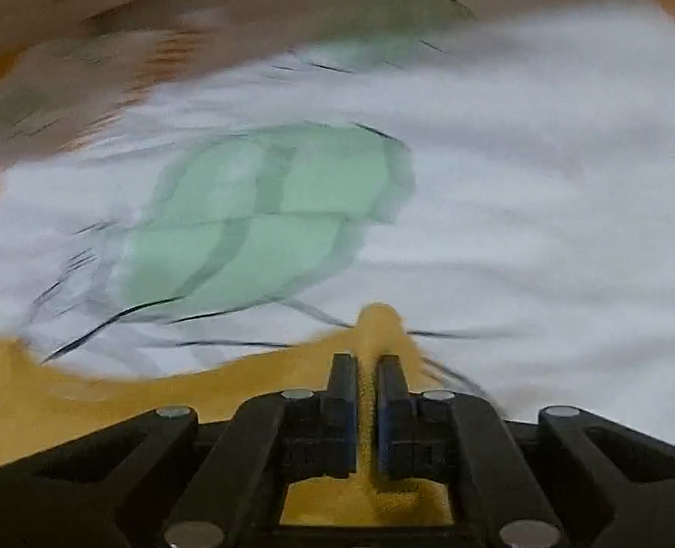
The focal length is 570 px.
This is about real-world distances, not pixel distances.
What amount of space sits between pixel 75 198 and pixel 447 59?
0.387 m

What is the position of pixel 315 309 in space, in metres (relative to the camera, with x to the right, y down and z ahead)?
(-0.010, 0.017, 0.272)

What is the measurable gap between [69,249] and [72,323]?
0.471 feet

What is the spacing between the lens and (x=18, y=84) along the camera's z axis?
2.938 ft

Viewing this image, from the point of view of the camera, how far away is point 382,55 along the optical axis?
63.6 cm

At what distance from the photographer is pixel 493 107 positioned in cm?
38.6

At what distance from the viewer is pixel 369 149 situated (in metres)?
0.373

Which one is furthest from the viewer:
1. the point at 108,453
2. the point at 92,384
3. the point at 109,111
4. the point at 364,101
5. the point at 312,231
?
the point at 109,111

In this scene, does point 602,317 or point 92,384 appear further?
point 92,384

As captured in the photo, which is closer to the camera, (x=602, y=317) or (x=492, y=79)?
(x=602, y=317)

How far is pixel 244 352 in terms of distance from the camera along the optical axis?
258mm

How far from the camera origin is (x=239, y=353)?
0.845ft

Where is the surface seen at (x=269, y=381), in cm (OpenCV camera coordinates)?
(-2.8, 4.4, 23.2)

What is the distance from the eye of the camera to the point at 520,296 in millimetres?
233

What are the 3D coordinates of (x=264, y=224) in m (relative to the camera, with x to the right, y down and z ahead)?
(-0.046, -0.031, 0.358)

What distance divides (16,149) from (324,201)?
60.8 cm

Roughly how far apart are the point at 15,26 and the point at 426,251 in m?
1.288

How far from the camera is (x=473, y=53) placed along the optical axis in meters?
0.513

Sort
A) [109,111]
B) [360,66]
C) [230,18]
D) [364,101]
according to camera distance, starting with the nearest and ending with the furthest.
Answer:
[364,101] < [360,66] < [109,111] < [230,18]

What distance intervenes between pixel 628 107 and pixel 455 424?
12.62 inches

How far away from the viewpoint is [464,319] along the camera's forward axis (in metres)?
0.232

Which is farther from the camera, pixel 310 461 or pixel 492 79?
pixel 492 79

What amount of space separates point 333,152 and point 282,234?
0.269 ft
